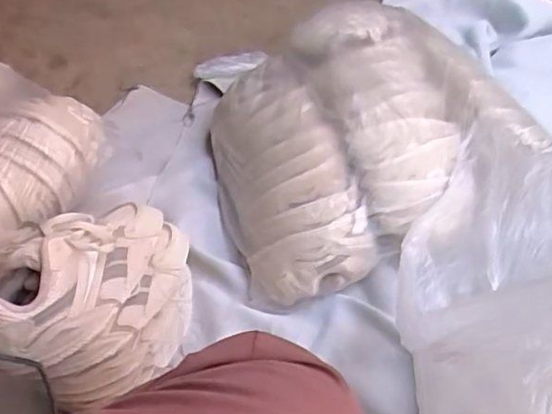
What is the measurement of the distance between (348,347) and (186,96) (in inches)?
22.17

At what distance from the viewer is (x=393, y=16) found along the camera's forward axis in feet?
2.946

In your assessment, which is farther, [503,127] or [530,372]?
[503,127]

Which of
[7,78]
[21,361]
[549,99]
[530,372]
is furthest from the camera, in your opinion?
[549,99]

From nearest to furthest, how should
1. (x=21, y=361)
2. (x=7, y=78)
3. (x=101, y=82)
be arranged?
(x=21, y=361), (x=7, y=78), (x=101, y=82)

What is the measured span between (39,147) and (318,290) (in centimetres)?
39.4

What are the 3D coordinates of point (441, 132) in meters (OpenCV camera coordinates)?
(0.219, -0.099, 0.770)

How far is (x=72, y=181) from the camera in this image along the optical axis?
76.4cm

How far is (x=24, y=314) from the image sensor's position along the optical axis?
0.501 metres

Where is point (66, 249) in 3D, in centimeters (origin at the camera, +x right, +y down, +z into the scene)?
(-18.9, 3.8, 53.8)

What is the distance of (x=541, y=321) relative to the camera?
1.321 ft

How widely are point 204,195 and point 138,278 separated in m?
0.301

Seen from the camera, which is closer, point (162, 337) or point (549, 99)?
point (162, 337)

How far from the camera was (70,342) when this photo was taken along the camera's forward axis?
1.730 feet

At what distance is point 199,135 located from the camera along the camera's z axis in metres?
1.001

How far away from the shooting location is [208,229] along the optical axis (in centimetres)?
86.4

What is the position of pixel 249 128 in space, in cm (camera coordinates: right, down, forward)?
(-3.8, -11.5, 86.2)

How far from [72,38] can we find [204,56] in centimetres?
30.7

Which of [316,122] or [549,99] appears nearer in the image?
[316,122]

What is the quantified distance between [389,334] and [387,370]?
4.3 cm

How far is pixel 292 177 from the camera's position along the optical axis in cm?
76.7

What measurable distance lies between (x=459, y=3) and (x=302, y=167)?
2.072 feet

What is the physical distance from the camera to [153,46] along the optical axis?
3.849ft
